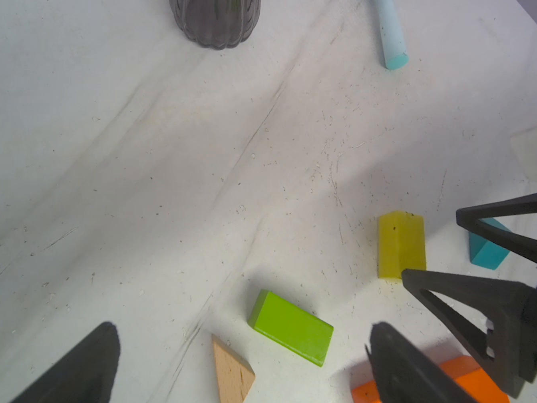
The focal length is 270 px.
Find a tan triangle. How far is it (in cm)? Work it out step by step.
Location: (231, 377)
Edges: (217, 382), (255, 377)
Apparent span = √((255 - 217)² + (382 - 377)²) = 38 px
Real span ≈ 2.8 cm
Distance from the camera = focal length × real span / apparent span = 270 × 2.8 / 38 = 19.9 cm
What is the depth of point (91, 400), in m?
0.08
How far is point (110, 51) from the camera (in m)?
0.29
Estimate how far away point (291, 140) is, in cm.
29.7
